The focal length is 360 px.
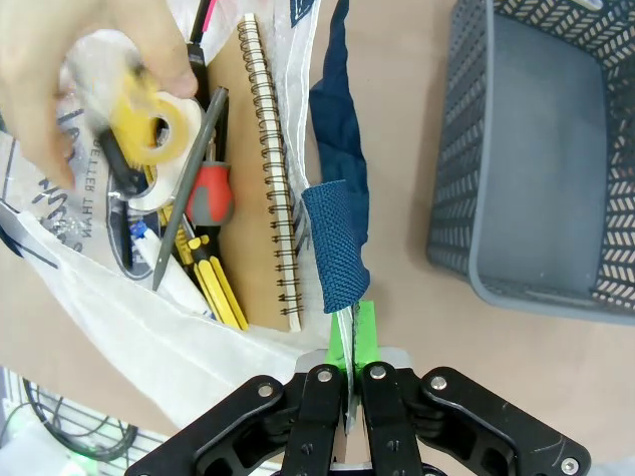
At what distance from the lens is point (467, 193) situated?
0.221 m

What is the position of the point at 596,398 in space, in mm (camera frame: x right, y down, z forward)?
(345, 196, 323)

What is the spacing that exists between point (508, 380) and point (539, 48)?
0.369 metres

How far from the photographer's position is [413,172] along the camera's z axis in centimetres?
32.4

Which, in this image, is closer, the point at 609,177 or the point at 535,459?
the point at 535,459

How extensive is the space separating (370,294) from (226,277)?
0.437ft

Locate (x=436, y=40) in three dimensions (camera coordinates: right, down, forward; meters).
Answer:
(0.123, -0.205, 0.325)

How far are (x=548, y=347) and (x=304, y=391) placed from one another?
345mm

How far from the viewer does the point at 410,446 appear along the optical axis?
72 millimetres

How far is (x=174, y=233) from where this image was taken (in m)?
0.243

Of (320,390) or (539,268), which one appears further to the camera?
(539,268)

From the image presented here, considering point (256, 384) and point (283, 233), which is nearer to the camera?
point (256, 384)

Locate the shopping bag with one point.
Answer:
(146, 343)

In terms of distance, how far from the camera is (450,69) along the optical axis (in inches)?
11.92

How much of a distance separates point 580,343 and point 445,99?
30.4 cm

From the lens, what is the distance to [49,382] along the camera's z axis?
331mm

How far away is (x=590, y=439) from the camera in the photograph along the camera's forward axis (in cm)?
32.4

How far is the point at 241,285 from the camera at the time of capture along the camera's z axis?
251 millimetres

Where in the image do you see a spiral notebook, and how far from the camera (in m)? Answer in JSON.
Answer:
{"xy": [262, 177], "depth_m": 0.216}
